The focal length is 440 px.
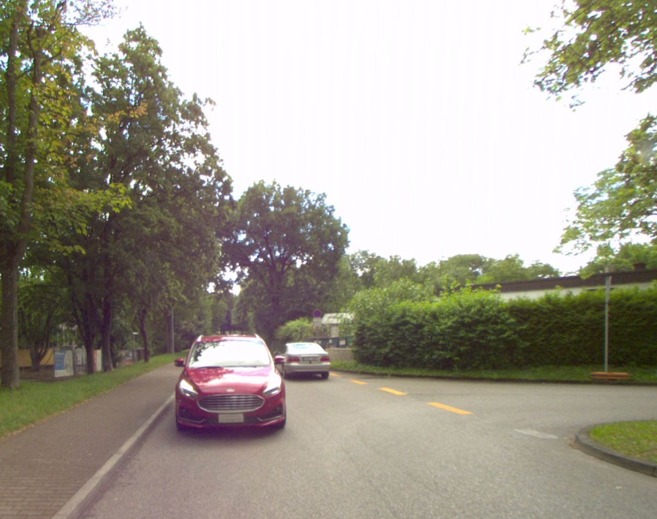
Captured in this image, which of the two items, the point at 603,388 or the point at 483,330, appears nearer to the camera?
the point at 603,388

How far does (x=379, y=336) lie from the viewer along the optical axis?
18.8m

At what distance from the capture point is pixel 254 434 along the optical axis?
7155 millimetres

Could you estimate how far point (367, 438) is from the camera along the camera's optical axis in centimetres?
708

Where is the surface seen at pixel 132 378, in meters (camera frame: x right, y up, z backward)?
(-7.06, -4.16, -14.42)

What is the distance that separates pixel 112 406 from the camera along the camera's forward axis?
907 cm

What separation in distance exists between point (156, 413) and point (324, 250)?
140 feet

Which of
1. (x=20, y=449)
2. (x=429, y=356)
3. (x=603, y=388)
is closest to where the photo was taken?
(x=20, y=449)

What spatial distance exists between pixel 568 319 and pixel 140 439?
14284 mm

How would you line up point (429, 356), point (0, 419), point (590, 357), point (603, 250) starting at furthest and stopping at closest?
point (603, 250)
point (429, 356)
point (590, 357)
point (0, 419)

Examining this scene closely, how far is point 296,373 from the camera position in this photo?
48.0 ft

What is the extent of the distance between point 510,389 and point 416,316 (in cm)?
477

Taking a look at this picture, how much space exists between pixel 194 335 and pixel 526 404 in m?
49.6

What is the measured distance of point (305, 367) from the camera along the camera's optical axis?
14.7 metres

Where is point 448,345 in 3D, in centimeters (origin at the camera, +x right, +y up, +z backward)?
(403, -308, -1664)

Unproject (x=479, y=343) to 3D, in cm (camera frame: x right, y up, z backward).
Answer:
(489, -292, -1624)

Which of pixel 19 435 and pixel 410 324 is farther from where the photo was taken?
pixel 410 324

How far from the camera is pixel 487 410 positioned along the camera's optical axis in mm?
9982

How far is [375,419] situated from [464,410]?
2321mm

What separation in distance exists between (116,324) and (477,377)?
14.1 meters

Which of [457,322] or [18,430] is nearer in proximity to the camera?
[18,430]

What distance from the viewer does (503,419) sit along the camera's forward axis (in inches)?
351

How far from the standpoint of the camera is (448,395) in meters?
12.2
